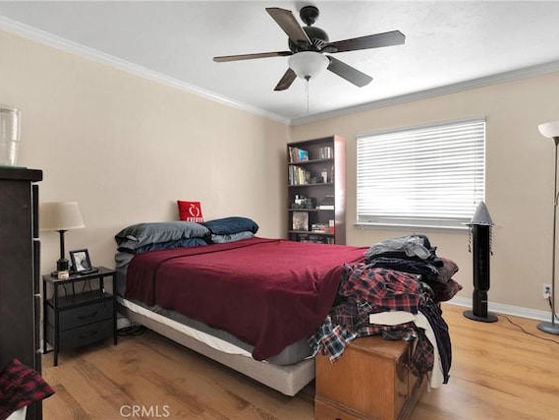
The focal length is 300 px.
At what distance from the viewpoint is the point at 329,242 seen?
423cm

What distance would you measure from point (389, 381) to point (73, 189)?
2.80 m

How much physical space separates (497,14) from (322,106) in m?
2.30

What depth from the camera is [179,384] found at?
196 centimetres

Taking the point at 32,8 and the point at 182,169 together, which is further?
the point at 182,169

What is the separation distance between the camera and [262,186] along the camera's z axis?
14.8 ft

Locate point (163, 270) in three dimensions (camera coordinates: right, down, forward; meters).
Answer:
(-0.86, 0.45, 2.31)

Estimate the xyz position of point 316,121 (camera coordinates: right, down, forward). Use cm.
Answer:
(59, -137, 466)

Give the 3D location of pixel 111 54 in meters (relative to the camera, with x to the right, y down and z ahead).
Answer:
(-1.53, -1.42, 2.83)

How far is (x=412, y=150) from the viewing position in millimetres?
3702

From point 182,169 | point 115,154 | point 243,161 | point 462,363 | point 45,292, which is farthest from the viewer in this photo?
point 243,161

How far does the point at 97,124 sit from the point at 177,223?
114cm

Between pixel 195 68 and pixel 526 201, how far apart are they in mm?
3609

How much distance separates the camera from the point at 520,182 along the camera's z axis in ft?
9.87

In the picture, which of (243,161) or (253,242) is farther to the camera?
(243,161)

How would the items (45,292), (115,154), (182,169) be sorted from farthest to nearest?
(182,169), (115,154), (45,292)

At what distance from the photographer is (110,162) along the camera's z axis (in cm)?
291

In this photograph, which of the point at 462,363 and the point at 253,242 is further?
the point at 253,242

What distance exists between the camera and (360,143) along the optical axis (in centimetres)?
416

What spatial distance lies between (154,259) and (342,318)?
5.28 feet

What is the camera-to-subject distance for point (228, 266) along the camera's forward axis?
209 cm

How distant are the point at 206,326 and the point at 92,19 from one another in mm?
2362

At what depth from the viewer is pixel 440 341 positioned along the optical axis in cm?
146
